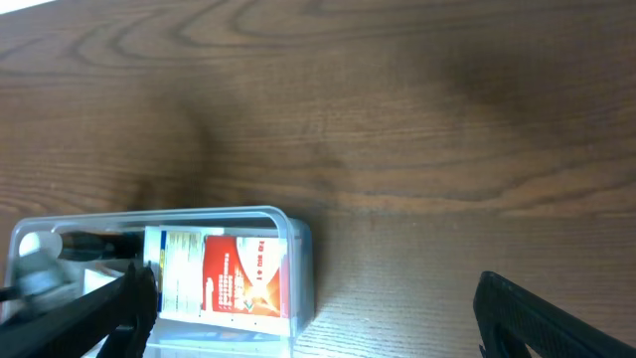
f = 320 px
**Question:** Along the approach direction, how far is the white cap at pixel (38, 240) past the fingertips? Measure in mm. Roughly is fine. Just the number.
**Answer:** 176

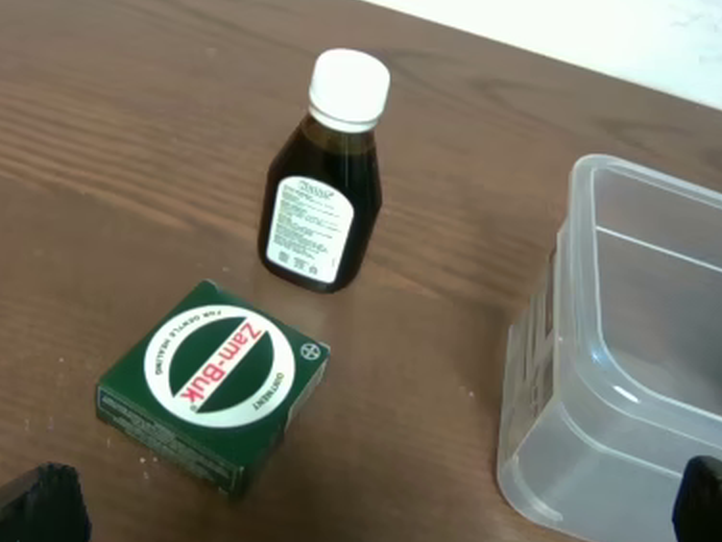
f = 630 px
**Question:** Along the approach direction, how far is the white cap at pixel (350, 81) past the fingertips? Measure in mm. Roughly is fine. Just the number.
**Answer:** 179

